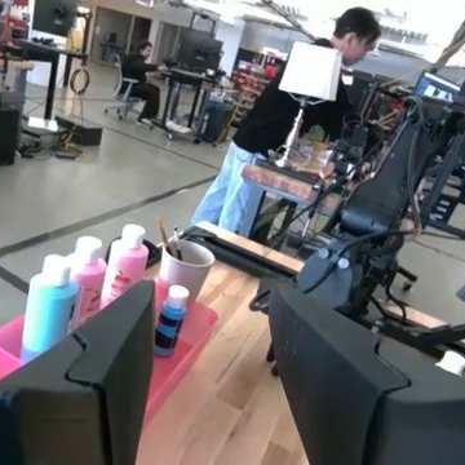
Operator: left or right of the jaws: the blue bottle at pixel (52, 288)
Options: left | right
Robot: left
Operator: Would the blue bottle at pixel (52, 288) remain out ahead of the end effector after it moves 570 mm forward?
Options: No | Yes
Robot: No
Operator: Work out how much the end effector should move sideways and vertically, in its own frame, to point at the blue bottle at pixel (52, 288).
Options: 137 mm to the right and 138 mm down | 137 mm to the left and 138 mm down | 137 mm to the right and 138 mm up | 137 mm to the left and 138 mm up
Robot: 137 mm to the left and 138 mm down
